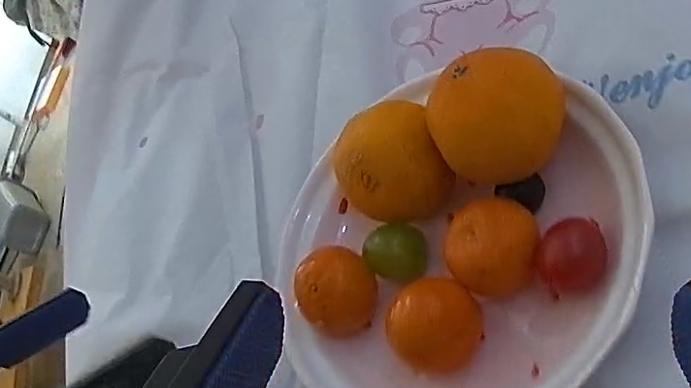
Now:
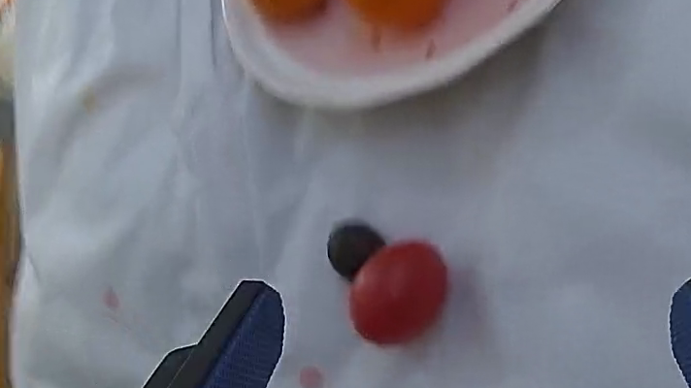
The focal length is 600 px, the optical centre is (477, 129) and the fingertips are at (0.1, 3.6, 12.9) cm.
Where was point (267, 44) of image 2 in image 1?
[317, 354]
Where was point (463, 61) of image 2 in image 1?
out of view
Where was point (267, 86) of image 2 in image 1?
out of view
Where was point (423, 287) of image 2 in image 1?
out of view
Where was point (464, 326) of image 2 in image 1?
out of view
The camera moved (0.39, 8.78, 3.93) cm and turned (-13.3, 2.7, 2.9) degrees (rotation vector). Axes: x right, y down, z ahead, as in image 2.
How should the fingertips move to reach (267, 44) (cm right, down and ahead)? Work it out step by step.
In image 1: (317, 354)
Lens distortion: too large to triangulate
Depth by eye ~ 25.0 cm
Right of the camera ~ -9.2 cm
Down from the camera ~ -3.8 cm
From the fingertips = (right, down, depth) - fingertips = (-9.2, -3.8, 25.0) - (0.1, 3.6, 12.9) = (-9.3, -7.4, 12.1) cm
Between the fingers? no
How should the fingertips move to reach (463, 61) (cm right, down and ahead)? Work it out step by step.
In image 1: out of view, so can't triangulate
Depth by eye ~ 19.4 cm
Right of the camera = (x - centre x) * depth / focal length = (463 - 477) * 19.4 / 600 = -0.5 cm
Down from the camera = (y - centre y) * depth / focal length = (61 - 129) * 19.4 / 600 = -2.2 cm
From the fingertips = (right, down, depth) - fingertips = (-0.5, -2.2, 19.4) - (0.1, 3.6, 12.9) = (-0.6, -5.8, 6.5) cm
Between the fingers? no
